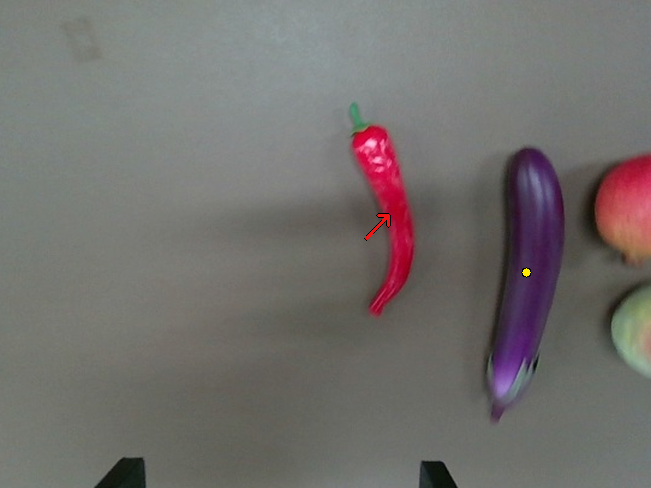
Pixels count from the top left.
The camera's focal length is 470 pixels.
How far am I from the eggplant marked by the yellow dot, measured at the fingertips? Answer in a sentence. The distance from the fingertips to the eggplant marked by the yellow dot is 28.9 cm.
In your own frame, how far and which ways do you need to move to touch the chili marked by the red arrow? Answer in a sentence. Along the gripper's own axes, the chili marked by the red arrow is offset from the fingertips by 7.0 cm right, 10.6 cm up and 22.2 cm forward.
